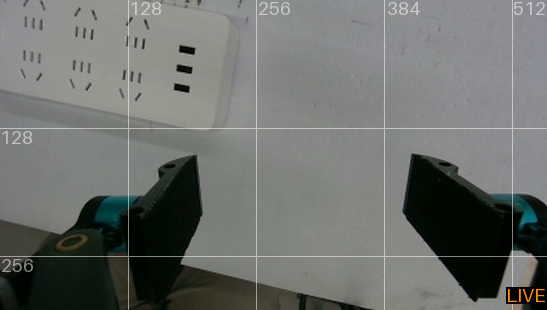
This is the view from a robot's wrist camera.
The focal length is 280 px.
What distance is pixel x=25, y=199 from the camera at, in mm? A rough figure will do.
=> 270mm
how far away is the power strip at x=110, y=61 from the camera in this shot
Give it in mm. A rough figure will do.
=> 212mm
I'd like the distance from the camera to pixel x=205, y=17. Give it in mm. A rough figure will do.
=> 200mm
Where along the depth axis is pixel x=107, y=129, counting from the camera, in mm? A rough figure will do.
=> 251mm
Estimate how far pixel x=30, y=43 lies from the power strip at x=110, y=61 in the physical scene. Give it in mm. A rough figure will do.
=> 67mm
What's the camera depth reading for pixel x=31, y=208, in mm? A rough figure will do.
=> 271mm
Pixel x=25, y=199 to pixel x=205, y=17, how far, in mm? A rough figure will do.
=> 249mm
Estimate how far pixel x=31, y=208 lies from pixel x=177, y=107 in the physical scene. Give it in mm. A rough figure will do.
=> 194mm
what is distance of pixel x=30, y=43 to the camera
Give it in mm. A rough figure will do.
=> 217mm
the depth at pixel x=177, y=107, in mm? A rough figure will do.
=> 211mm
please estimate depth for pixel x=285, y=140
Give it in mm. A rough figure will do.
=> 235mm
